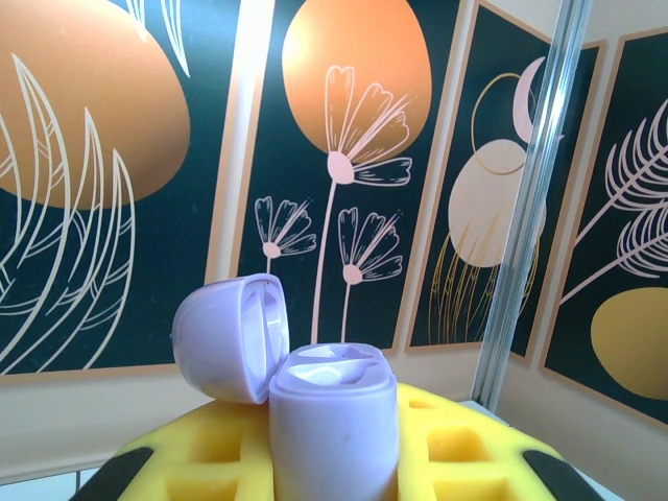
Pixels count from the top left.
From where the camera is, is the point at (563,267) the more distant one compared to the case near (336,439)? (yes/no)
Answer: Yes.
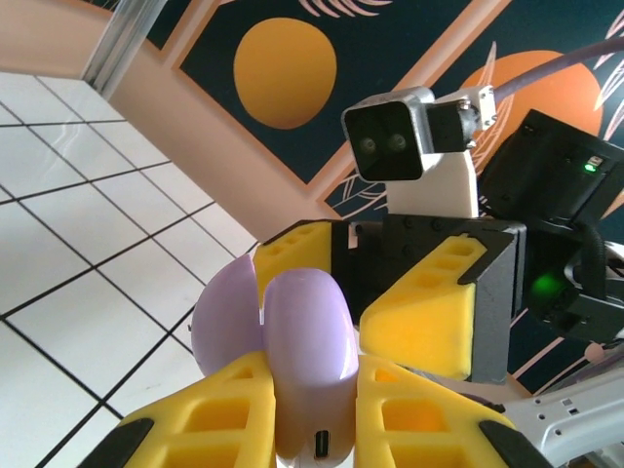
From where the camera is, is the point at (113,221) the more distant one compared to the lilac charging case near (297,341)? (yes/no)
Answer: Yes.
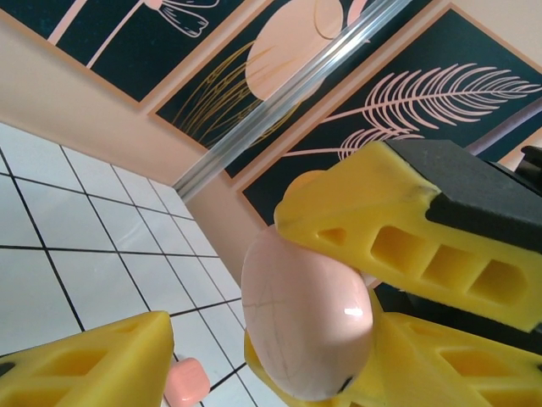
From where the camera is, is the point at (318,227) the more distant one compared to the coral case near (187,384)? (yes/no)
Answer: No.
